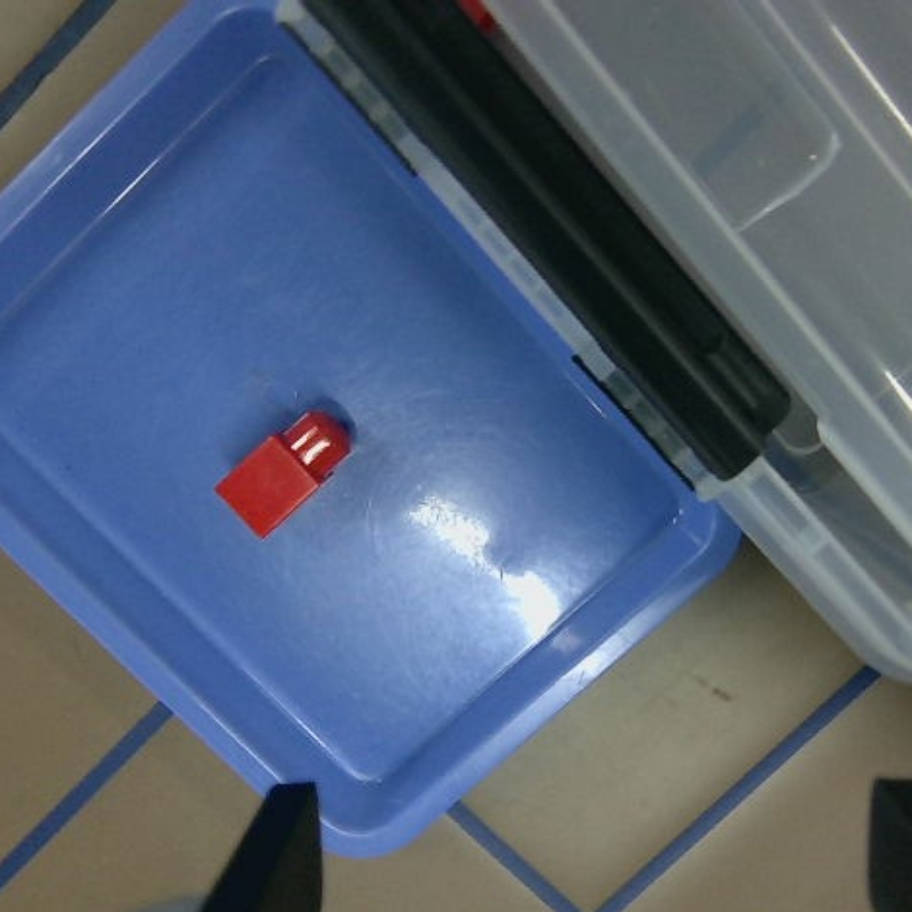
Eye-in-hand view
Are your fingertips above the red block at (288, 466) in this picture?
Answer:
no
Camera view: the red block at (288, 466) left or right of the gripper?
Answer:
left
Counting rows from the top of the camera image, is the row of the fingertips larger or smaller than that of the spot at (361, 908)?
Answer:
smaller
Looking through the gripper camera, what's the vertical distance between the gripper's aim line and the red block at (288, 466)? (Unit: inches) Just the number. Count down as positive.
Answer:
-1.3
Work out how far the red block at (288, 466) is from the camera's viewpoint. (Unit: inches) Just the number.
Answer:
15.5
